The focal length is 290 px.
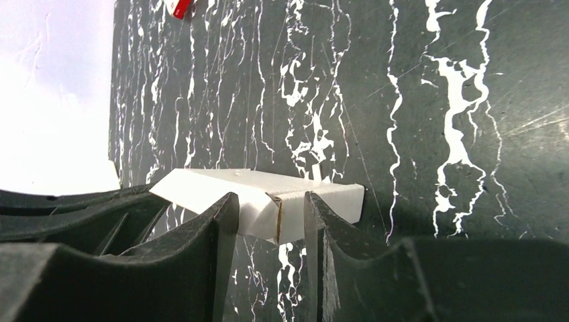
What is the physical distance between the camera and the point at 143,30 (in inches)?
20.29

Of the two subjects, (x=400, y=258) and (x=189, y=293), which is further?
(x=189, y=293)

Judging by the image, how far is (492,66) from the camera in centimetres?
15.2

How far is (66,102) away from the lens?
62.0 centimetres

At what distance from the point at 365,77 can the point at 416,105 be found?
43 mm

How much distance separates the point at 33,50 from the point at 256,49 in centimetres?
56.8

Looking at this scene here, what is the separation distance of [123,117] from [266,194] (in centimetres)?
54.4

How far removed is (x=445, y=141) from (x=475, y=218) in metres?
0.045

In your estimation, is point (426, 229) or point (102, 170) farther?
point (102, 170)

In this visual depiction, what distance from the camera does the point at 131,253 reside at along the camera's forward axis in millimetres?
74

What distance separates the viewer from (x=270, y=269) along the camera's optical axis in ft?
0.885

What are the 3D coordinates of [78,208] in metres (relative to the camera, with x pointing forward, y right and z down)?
(0.209, -0.150, 0.033)

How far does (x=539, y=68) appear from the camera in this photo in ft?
0.457

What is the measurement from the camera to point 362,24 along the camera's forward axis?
0.207 meters

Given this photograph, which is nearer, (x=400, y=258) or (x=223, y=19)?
(x=400, y=258)

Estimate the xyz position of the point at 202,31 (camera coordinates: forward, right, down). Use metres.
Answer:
(0.366, -0.104, -0.168)

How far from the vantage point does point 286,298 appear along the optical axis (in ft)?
0.834
